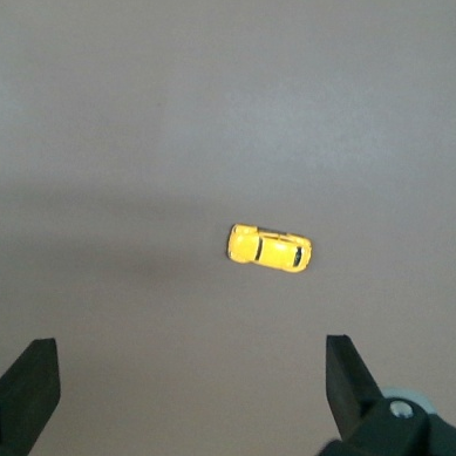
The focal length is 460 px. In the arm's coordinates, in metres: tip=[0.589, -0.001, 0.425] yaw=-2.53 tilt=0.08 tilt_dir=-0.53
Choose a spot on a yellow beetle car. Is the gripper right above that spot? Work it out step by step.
Yellow beetle car: pixel (280, 251)
Spot straight below the gripper: (224, 208)
Error right in the picture ≈ 0.070 m
Error up in the picture ≈ -0.052 m
Picture right, in the arm's axes = (cos(yaw), sin(yaw)) = (cos(-2.53), sin(-2.53)) = (-0.819, -0.574)
Picture up, in the arm's axes = (-sin(yaw), cos(yaw)) = (0.574, -0.819)
Move = error right × picture right + error up × picture up = 0.070 × (-0.819, -0.574) + (-0.052) × (0.574, -0.819) = (-0.087, 0.002) m
Goal = tip + move = (0.589, -0.001) + (-0.087, 0.002) = (0.502, 0.001) m
Length of the move = √((-0.087)² + 0.002²) = 0.087 m
Lined up (within 0.02 m)? 0.087 ≥ 0.02, so no
